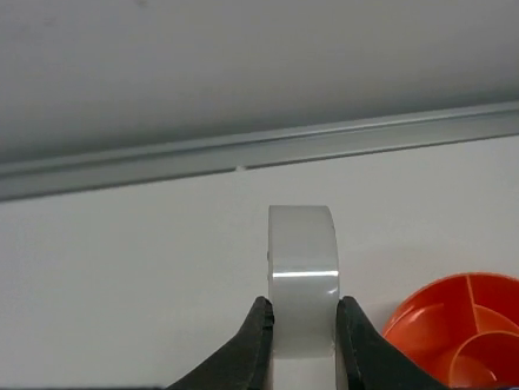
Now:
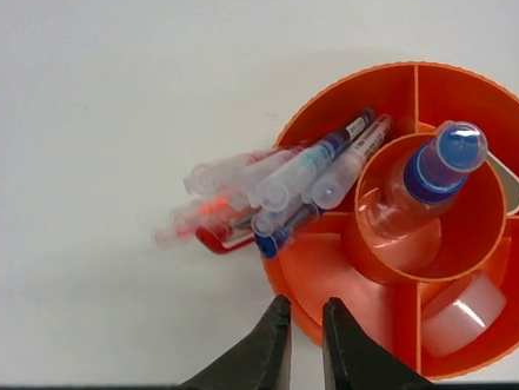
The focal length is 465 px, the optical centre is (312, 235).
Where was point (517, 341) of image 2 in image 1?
out of view
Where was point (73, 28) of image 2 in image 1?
[183, 245]
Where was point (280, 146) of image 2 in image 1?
hidden
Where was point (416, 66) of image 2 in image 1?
[467, 276]
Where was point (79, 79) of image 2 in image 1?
[189, 284]
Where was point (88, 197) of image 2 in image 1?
hidden
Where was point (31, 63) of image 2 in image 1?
[151, 274]
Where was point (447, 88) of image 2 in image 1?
[490, 287]
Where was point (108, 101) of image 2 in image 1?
[213, 300]
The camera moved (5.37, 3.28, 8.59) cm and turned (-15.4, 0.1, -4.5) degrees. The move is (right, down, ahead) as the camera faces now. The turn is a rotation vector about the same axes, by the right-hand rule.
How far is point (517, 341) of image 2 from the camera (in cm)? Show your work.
Match in image 1: out of view, so can't triangulate
Depth ≈ 20.6 cm
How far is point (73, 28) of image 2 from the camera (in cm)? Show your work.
Match in image 1: (183, 245)
Lens distortion: small
With the camera's turn undone = (183, 245) rotated by (15.4, -0.1, 4.5) degrees = (182, 107)
Parallax in x = 182 - 73 = 109 px
Pixels from centre = 182 - 312 = -130 px
Depth = (focal length * move right - pixels from centre * move ahead) / parallax = (465 * 5.37 - (-130) * 8.59) / 109 = (2497.05 - (-1116.7)) / 109 = 3613.75 / 109 = 33.2 cm
